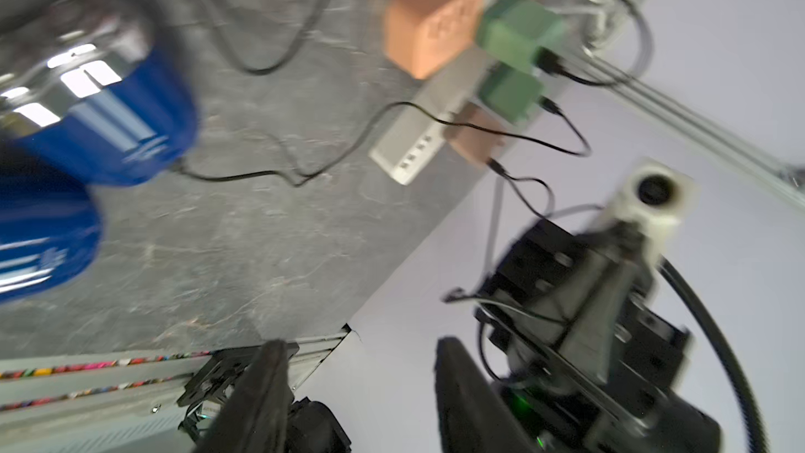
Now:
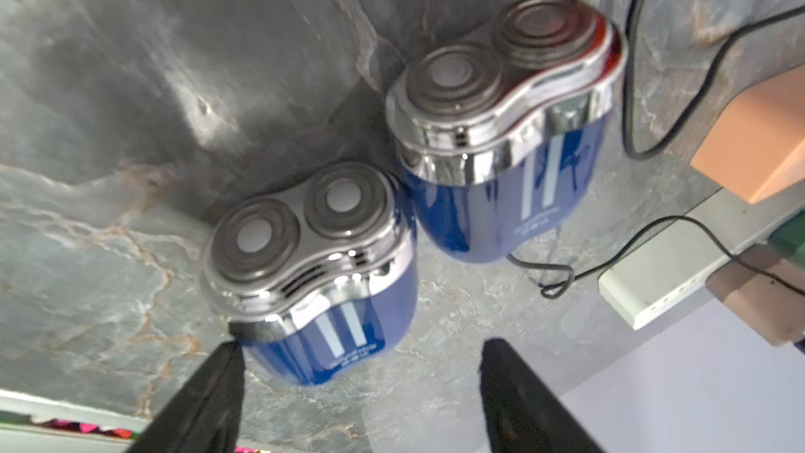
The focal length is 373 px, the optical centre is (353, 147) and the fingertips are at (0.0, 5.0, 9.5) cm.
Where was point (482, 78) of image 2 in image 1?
[21, 56]
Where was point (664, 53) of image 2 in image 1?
out of view
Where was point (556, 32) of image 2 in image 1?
[82, 14]
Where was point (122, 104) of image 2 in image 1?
out of view
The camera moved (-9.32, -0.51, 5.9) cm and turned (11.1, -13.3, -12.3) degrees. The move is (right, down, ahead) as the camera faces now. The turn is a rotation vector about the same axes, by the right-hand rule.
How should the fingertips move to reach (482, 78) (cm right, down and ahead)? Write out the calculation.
Match in image 1: (21, 56)
Lens distortion: small
With the camera's turn undone = (21, 56) rotated by (-11.1, 13.3, 12.3) degrees = (174, 90)
Disparity in x = 174 - 482 = -308 px
Pixels from centre = 174 - 353 = -179 px
Depth = (focal length * move right - pixels from centre * move ahead) / disparity = (373 * (-9.32) - (-179) * 5.9) / (-308) = (-3476.36 - (-1056.1)) / (-308) = -2420.26 / (-308) = 7.9 cm
Right of the camera = (x - centre x) * depth / focal length = (482 - 353) * 7.9 / 373 = 2.7 cm
Down from the camera = (y - centre y) * depth / focal length = (78 - 147) * 7.9 / 373 = -1.5 cm
Offset = (right, down, depth) - fingertips = (2.7, -1.5, 7.9) - (0.0, 5.0, 9.5) = (2.7, -6.5, -1.6) cm
If I closed now, would that point be between the fingertips? no
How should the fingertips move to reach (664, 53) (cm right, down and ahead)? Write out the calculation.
Match in image 1: out of view, so can't triangulate
Depth ~ 13.8 cm
Right of the camera ~ 11.5 cm
Down from the camera ~ -3.3 cm
Offset = (right, down, depth) - fingertips = (11.5, -3.3, 13.8) - (0.0, 5.0, 9.5) = (11.5, -8.3, 4.3) cm
If I closed now, would that point be between the fingertips? no
